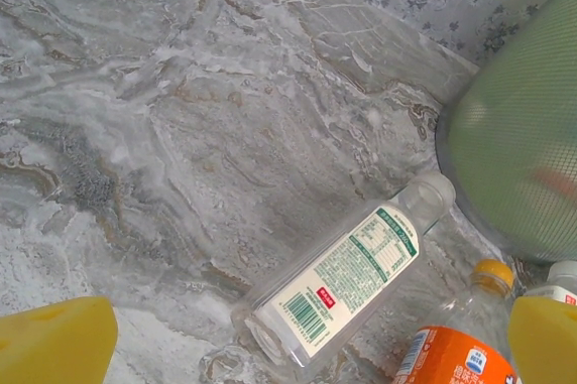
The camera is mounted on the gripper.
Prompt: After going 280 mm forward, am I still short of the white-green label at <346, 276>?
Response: No.

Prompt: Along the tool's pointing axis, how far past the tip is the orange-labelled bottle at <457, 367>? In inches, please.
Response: About 4.0 in.

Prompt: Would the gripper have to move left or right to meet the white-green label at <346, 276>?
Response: Right.

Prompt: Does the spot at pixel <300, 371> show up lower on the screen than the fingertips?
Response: Yes.

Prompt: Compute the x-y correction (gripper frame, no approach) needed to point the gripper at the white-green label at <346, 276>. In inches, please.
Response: Right by 0.9 in / down by 3.6 in.

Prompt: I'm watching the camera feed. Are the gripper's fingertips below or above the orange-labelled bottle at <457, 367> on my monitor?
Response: Above.

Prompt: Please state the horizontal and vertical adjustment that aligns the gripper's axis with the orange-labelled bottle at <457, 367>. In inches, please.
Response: Right by 3.6 in / down by 5.7 in.

